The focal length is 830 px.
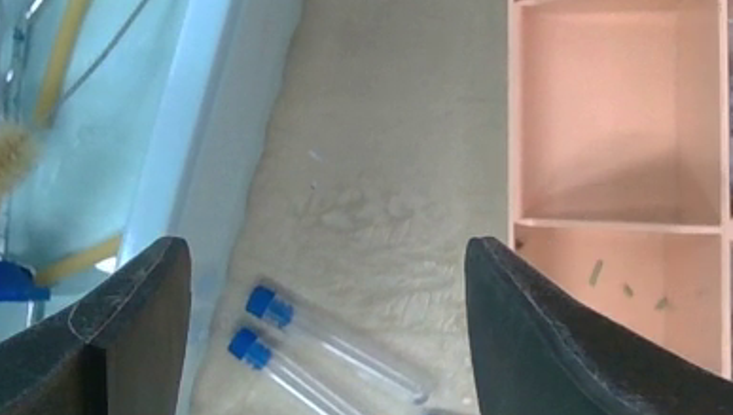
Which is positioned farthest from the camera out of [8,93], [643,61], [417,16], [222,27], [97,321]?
[8,93]

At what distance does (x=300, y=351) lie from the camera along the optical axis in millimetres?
357

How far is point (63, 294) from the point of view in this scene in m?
0.372

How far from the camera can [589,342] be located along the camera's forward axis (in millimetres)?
96

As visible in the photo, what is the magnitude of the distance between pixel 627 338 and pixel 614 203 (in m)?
0.220

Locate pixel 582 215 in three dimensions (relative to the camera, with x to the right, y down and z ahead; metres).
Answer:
(0.079, 0.003, 0.308)

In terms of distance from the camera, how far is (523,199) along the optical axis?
0.997 feet

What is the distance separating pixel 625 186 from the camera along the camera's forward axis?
0.309m

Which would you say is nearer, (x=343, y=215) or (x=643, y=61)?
(x=643, y=61)

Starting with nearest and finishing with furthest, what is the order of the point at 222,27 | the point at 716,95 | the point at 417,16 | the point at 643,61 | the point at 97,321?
the point at 97,321 → the point at 222,27 → the point at 716,95 → the point at 643,61 → the point at 417,16

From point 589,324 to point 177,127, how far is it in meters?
0.139

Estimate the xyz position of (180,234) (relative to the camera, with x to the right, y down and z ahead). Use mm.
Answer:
(-50, 7, 222)

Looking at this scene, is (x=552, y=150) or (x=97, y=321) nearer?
(x=97, y=321)

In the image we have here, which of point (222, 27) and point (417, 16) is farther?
point (417, 16)

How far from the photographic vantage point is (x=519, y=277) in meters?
0.120

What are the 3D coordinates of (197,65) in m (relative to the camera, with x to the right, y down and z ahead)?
(-0.044, -0.037, 0.212)

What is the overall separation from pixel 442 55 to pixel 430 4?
0.88 inches

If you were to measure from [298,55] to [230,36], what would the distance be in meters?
0.142

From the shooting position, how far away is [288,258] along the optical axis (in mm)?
358

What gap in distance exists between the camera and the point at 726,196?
0.799 feet

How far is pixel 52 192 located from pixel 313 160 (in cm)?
12.4

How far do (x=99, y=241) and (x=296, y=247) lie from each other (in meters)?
0.092

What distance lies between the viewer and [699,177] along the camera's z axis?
0.890ft
